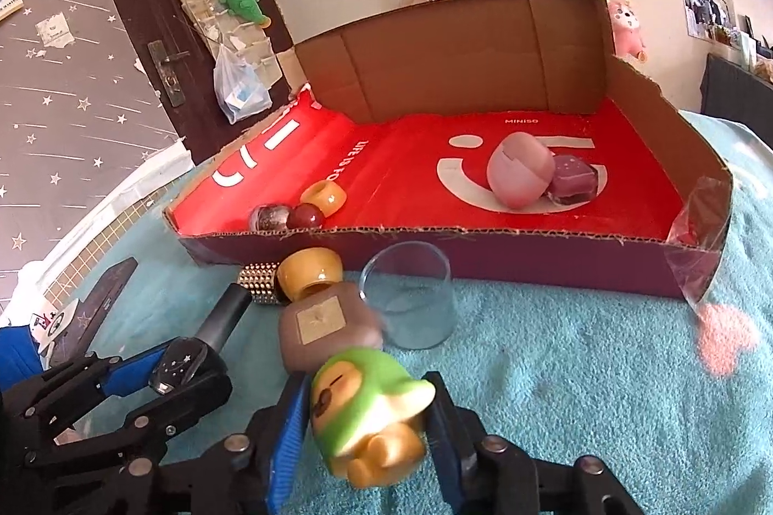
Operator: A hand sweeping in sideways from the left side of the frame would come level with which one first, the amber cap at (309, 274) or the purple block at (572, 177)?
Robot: The amber cap
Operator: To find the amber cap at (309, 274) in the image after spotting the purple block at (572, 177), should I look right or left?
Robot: Left
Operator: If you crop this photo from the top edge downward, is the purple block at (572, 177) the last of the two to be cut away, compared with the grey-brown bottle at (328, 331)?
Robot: No
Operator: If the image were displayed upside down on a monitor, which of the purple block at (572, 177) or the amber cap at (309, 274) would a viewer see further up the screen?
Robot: The amber cap
